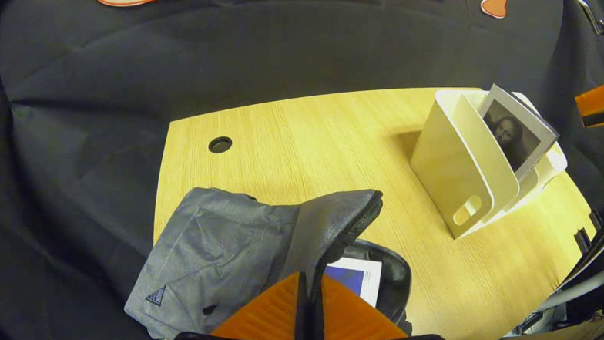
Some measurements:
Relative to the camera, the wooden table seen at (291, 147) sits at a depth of 22.1 inches.
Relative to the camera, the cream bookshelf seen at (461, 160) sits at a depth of 14.1 inches.
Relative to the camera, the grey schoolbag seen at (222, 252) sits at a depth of 13.9 inches.
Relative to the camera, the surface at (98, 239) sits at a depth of 20.6 inches.
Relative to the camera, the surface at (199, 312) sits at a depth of 11.2 inches.
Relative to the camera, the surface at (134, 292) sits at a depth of 11.6 inches.
